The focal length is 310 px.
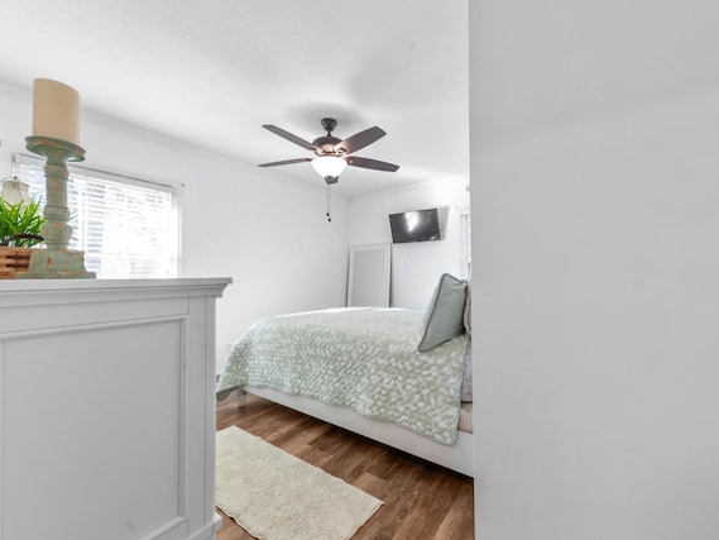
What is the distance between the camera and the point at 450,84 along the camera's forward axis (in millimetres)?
2158

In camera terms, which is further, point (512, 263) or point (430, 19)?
point (430, 19)

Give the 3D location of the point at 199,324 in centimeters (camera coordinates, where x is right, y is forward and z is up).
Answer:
(-50, 99, -17)

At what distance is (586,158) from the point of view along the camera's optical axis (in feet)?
1.96

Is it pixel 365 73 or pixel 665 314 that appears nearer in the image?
pixel 665 314

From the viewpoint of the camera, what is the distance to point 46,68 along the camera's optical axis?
2.12 meters

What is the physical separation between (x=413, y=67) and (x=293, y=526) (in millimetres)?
2628

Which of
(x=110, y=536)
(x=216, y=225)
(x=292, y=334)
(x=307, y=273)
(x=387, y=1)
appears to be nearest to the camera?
(x=110, y=536)

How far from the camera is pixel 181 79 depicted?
218 centimetres

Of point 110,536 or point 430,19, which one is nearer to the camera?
point 110,536

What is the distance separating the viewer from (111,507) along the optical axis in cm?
81

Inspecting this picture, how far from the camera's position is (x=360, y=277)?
16.7 feet

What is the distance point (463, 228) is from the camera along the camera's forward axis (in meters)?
4.14

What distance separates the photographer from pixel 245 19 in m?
1.67

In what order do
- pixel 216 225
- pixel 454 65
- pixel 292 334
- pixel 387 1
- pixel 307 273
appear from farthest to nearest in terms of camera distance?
1. pixel 307 273
2. pixel 216 225
3. pixel 292 334
4. pixel 454 65
5. pixel 387 1

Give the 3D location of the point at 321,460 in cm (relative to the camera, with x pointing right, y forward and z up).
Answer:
(-23, 191, -117)

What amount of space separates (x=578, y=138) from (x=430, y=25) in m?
1.49

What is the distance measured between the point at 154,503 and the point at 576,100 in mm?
1446

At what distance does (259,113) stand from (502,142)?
2460 millimetres

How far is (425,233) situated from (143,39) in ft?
11.3

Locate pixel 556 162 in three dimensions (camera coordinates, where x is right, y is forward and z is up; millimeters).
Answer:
(414, 628, 225)

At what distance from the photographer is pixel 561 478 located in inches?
24.6

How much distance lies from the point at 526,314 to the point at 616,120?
1.36 feet
